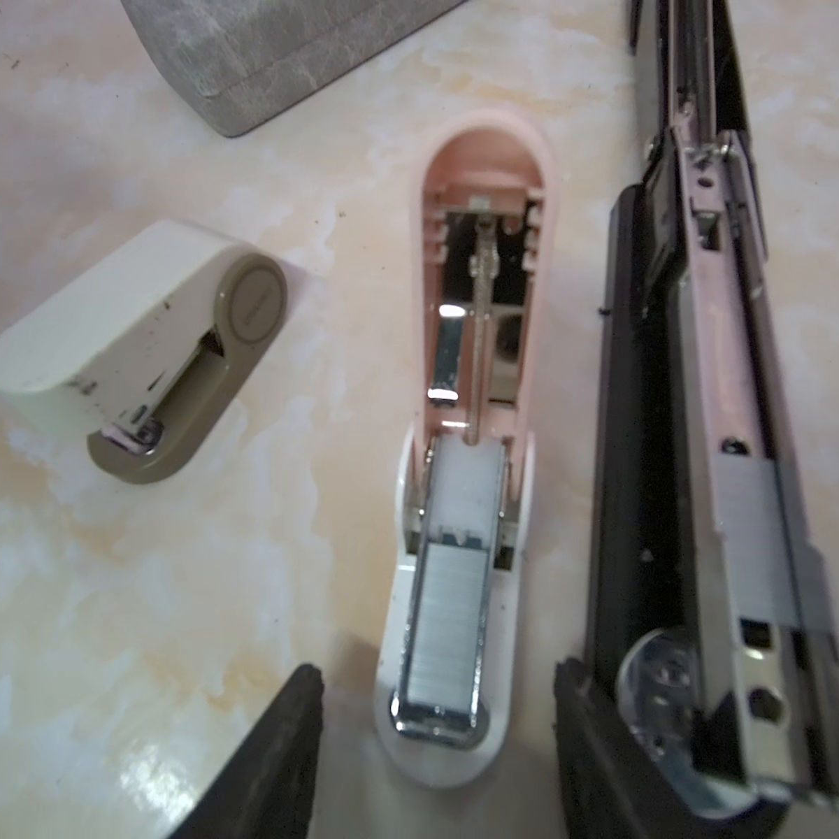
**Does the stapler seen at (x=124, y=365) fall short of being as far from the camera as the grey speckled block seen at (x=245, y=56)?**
yes

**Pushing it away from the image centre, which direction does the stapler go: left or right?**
left

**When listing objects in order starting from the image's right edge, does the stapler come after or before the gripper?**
after

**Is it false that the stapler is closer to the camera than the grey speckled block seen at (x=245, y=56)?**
no

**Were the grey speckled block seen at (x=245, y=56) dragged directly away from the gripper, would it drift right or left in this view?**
left

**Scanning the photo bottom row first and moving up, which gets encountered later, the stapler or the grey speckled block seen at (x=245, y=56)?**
the grey speckled block

